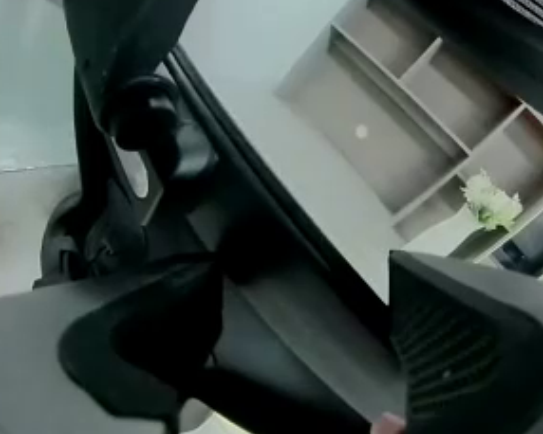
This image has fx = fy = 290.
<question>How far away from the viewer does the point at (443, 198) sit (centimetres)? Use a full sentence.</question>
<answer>From the lens, the point at (443, 198) is about 79.3 cm away.</answer>
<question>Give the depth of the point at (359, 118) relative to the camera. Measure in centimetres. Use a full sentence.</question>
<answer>Along the camera's viewing axis, the point at (359, 118) is 93.6 cm out.</answer>
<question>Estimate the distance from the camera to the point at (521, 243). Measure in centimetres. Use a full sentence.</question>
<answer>Seen from the camera, the point at (521, 243) lies at a depth of 300.3 cm.</answer>
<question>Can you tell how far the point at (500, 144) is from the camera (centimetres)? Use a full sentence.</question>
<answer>The point at (500, 144) lies at roughly 69.5 cm from the camera.</answer>
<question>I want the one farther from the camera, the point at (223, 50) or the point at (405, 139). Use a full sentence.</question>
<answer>Between the point at (223, 50) and the point at (405, 139), the more distant from the lens is the point at (223, 50).</answer>
